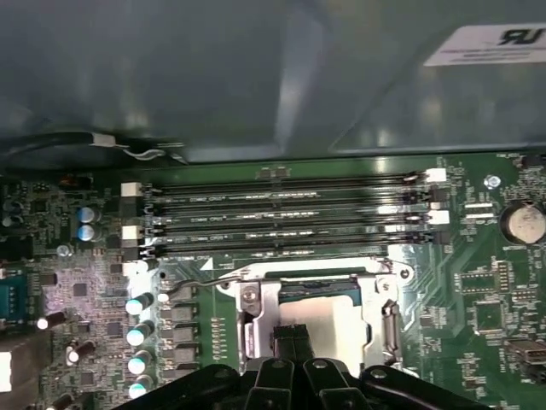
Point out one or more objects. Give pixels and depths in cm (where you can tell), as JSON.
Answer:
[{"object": "thin wire locking lever", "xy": [194, 283]}, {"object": "case wall", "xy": [256, 77], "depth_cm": 8.7}, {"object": "silver cpu cover", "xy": [254, 309], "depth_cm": 17.2}]

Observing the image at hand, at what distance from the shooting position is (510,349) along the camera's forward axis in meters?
0.18

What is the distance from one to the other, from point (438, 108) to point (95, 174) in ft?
0.53

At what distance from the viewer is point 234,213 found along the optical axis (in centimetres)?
17.6

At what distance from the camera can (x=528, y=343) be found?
17.5cm

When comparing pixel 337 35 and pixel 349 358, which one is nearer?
pixel 337 35

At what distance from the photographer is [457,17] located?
0.201 feet

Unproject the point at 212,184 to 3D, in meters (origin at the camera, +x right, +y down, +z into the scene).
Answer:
(-0.030, -0.012, 0.175)

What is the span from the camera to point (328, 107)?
0.11 m

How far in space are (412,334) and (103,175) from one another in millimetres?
182

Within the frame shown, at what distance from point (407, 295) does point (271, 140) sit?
0.356ft

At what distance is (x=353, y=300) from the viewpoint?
17.1cm

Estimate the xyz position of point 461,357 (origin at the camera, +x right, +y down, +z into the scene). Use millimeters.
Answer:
(101, 79, 178)

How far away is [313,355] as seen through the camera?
0.12 meters

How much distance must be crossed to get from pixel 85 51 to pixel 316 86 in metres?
0.06

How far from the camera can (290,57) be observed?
7.7cm

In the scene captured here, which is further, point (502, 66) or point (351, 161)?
point (351, 161)

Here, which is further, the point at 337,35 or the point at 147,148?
the point at 147,148
